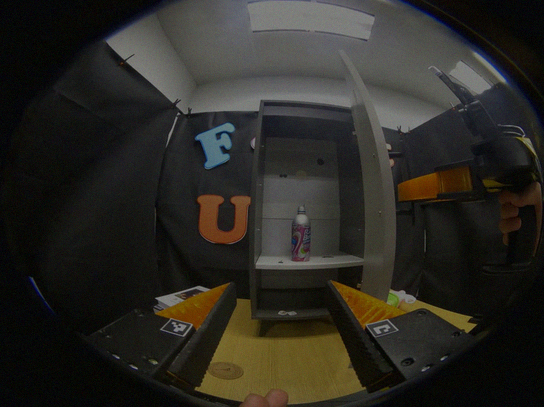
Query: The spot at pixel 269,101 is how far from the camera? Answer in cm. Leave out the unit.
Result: 56.2
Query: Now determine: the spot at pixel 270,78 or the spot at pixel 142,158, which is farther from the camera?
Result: spot at pixel 270,78
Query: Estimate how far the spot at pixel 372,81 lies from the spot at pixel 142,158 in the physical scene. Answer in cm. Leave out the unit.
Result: 244.8
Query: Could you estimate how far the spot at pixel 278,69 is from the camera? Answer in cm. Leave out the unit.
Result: 154.7
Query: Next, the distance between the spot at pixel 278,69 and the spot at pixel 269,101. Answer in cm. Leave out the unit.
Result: 166.0
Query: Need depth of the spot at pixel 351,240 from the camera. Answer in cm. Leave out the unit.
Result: 59.2
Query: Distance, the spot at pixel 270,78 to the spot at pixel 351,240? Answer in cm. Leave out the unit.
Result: 206.8
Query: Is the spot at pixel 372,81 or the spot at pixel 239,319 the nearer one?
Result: spot at pixel 239,319
